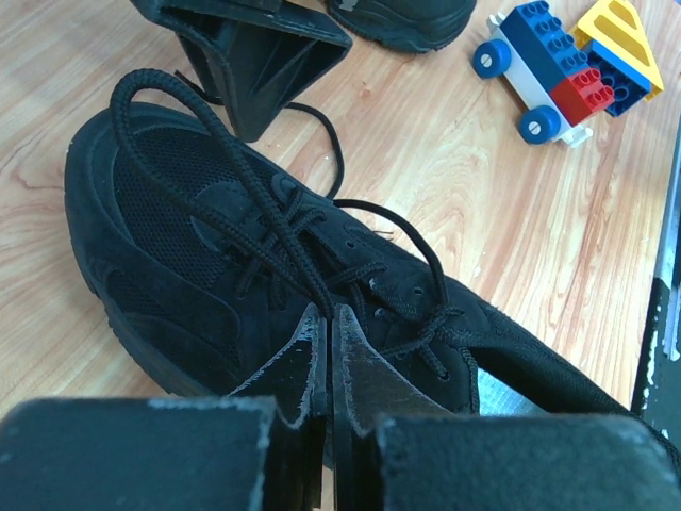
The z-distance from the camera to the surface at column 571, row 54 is 338 mm.
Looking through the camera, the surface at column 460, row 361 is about 152 mm away.
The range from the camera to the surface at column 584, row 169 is 372 mm.
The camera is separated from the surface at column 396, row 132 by 313 mm.
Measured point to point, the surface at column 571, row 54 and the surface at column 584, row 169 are 89 mm apart.
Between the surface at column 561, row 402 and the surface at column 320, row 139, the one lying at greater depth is the surface at column 320, row 139.
